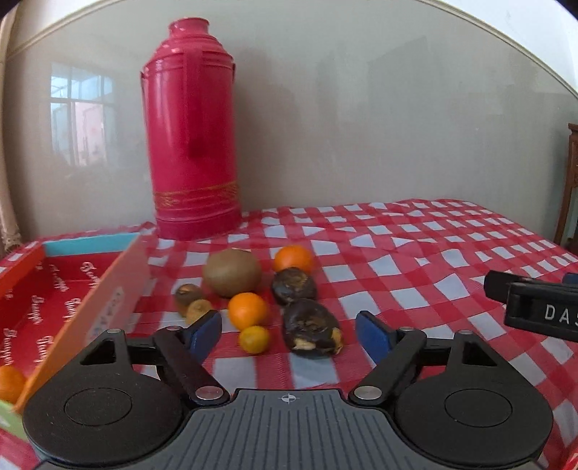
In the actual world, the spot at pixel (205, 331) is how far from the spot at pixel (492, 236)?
46.9 centimeters
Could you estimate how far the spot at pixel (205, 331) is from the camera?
Depth: 11.5 centimeters.
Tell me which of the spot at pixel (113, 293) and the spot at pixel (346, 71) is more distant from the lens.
The spot at pixel (346, 71) sits farther back.
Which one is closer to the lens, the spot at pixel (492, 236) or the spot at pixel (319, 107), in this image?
I'd say the spot at pixel (492, 236).
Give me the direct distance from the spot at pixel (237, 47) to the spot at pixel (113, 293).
I'd say 48.2 centimeters.
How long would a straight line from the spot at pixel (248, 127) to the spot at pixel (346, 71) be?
Around 23.5 centimeters, point to point.
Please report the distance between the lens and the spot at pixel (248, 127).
Around 47.7 centimeters.
